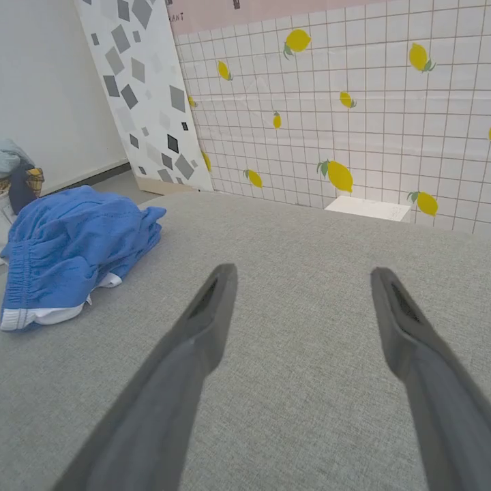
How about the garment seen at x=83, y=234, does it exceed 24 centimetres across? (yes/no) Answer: No.
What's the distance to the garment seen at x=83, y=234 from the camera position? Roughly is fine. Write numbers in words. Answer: Thirty-two centimetres.
